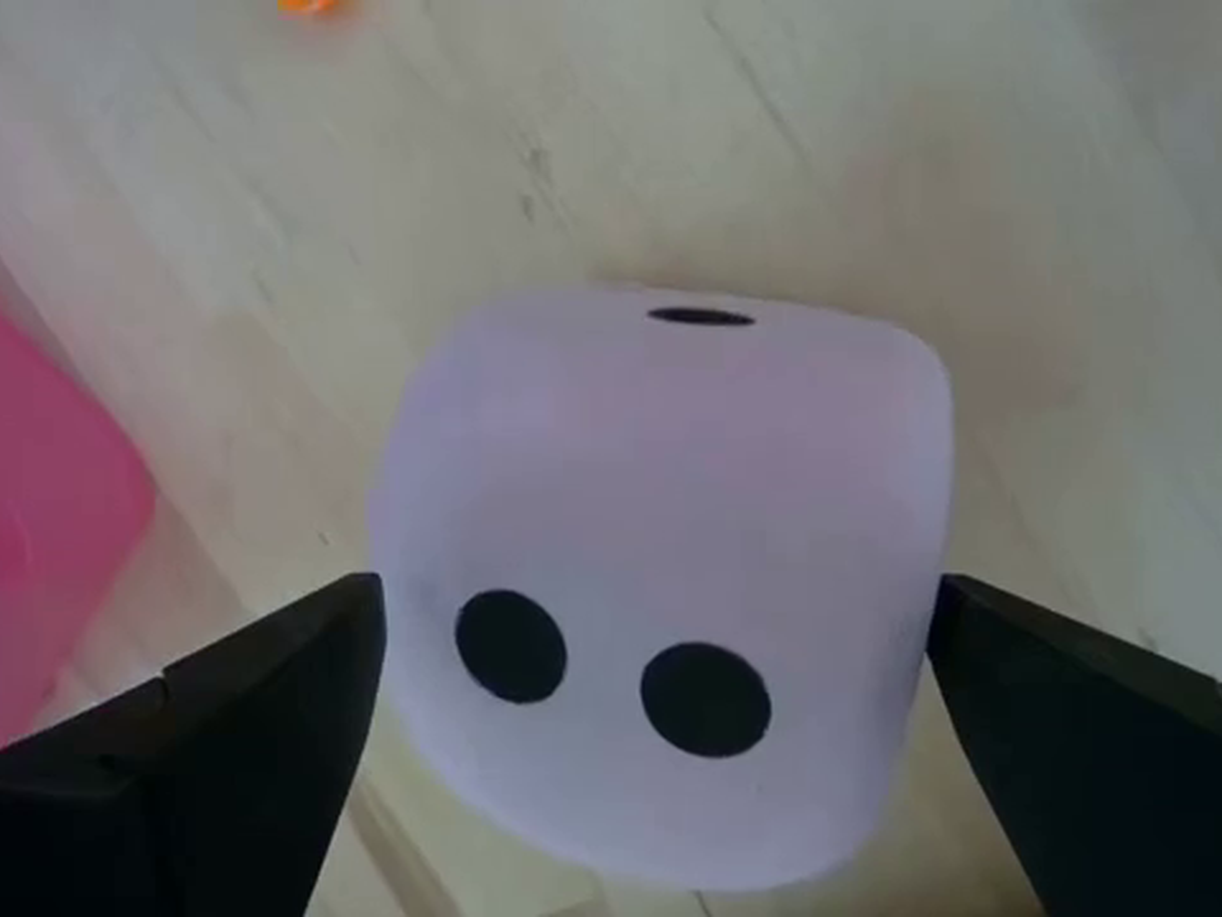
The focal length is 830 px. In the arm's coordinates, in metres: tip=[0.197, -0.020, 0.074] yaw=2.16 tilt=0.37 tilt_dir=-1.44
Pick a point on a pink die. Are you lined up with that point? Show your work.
Pink die: at (660, 587)
Where the gripper would land: (662, 585)
Offset right in the picture ≈ -0.001 m
Offset up in the picture ≈ -0.001 m
Picture right, in the arm's axes = (cos(yaw), sin(yaw)) = (cos(2.16), sin(2.16)) = (-0.556, 0.831)
Picture up, in the arm's axes = (-sin(yaw), cos(yaw)) = (-0.831, -0.556)
Move = offset right × picture right + offset up × picture up = -0.001 × (-0.556, 0.831) + (-0.001) × (-0.831, -0.556) = (0.001, 0.000) m
New position = tip + move = (0.197, -0.020) + (0.001, 0.000) = (0.198, -0.020) m
Distance to move = √(0.001² + 0.000²) = 0.001 m
Lined up (within 0.02 m)? 0.001 < 0.02, so yes
